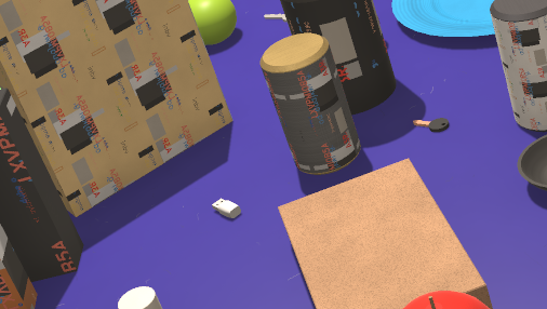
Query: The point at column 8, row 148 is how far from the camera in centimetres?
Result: 104.4
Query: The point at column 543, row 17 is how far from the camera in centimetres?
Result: 100.9
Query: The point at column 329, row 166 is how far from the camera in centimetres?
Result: 111.7
